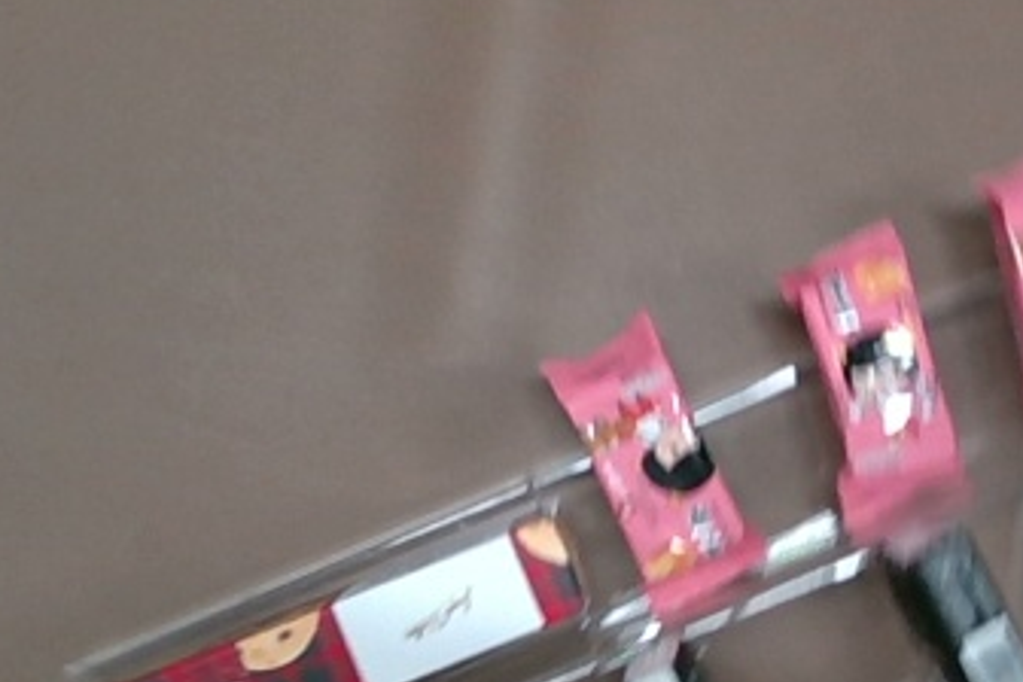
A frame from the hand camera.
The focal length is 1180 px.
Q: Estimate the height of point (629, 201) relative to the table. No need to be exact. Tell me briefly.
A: Point (629, 201) is 0 mm above the table.
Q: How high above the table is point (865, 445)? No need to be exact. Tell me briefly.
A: Measured up from the table, point (865, 445) is at 65 mm.
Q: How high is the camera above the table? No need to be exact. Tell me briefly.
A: The camera is 574 mm above the table.
